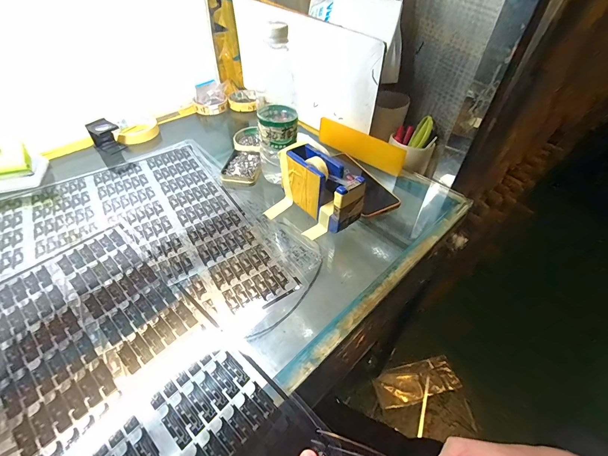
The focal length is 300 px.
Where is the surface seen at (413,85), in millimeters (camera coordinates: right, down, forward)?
(215, -280, 580)

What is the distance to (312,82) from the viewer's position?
602 millimetres

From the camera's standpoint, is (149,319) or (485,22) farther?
(485,22)

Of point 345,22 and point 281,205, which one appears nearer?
point 281,205

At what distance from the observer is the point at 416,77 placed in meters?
0.57

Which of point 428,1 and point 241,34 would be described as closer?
point 428,1

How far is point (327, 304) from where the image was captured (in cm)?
54.3

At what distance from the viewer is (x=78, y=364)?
291 mm

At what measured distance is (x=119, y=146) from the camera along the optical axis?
60.1 centimetres

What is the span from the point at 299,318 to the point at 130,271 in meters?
0.27

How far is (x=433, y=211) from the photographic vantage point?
537 millimetres

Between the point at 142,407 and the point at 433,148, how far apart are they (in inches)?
22.46

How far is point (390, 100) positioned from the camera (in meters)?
0.63

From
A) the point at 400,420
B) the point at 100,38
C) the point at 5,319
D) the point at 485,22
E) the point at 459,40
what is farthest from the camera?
the point at 400,420

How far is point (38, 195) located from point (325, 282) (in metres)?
0.50

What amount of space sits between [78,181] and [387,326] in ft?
3.46

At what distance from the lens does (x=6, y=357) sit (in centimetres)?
29.6

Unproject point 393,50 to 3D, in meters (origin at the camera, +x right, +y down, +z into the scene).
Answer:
(0.157, -0.312, 0.520)

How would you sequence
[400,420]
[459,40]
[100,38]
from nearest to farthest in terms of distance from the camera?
[459,40] < [100,38] < [400,420]

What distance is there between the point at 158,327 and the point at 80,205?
278 mm

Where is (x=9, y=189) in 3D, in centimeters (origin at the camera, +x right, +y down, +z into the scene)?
(-48.4, -6.3, 48.6)

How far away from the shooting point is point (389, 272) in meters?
0.38

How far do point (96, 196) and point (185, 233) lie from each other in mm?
186
